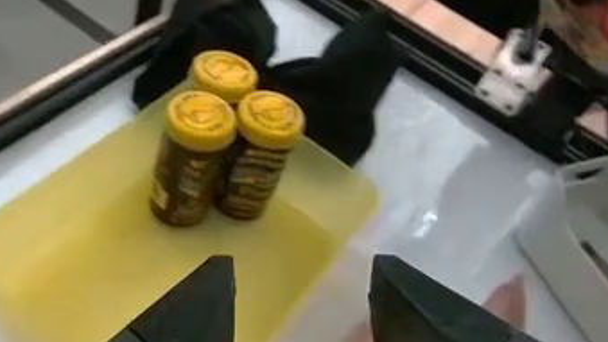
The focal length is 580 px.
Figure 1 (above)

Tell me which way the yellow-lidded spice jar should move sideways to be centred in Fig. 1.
right
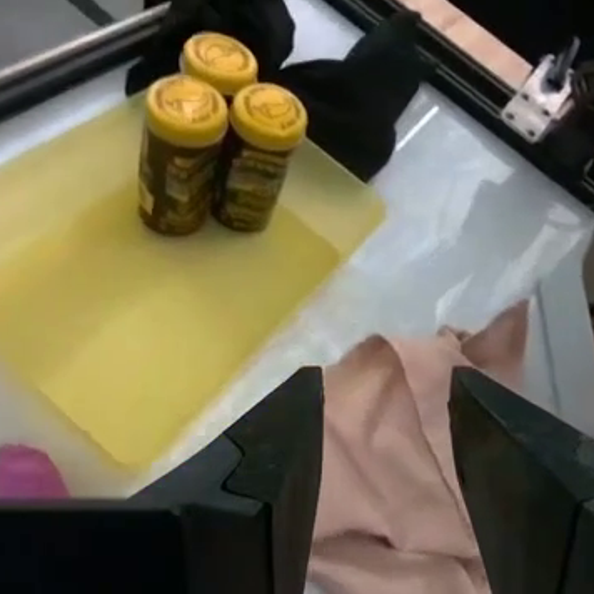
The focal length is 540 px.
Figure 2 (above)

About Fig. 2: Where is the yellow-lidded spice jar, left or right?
left
